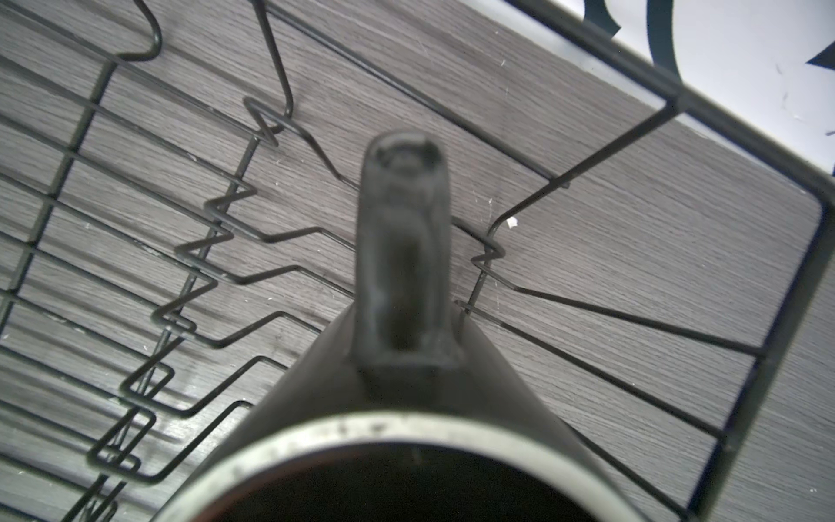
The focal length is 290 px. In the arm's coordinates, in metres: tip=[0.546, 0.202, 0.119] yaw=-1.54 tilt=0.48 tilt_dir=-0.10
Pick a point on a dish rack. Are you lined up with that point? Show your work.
Dish rack: at (102, 497)
Where the gripper would land: (394, 348)
Error right in the picture: about -0.176 m
Error up in the picture: about -0.081 m
Picture right, in the arm's axes = (cos(yaw), sin(yaw)) = (cos(-1.54), sin(-1.54)) = (0.031, -1.000)
Picture up, in the arm's axes = (-sin(yaw), cos(yaw)) = (1.000, 0.031)
Move = error right * picture right + error up * picture up = -0.176 * (0.031, -1.000) + (-0.081) * (1.000, 0.031) = (-0.086, 0.173) m
New position = tip + move = (0.546, 0.202) + (-0.086, 0.173) = (0.460, 0.375) m
Distance to move = sqrt((-0.086)^2 + 0.173^2) = 0.193 m
Lined up (within 0.02 m)? 0.193 >= 0.02, so no
